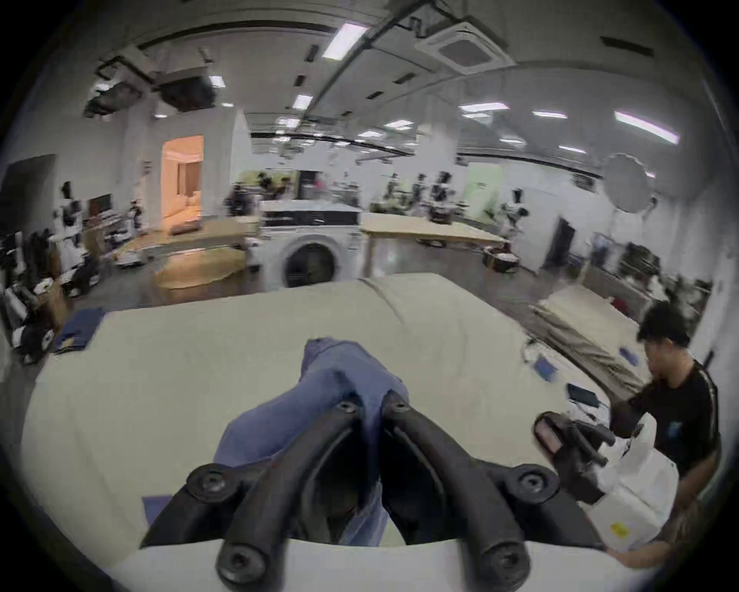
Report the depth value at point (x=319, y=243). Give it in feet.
~4.0ft

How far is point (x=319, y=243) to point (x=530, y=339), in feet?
~3.8ft

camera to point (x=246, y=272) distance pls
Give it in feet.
~4.4ft

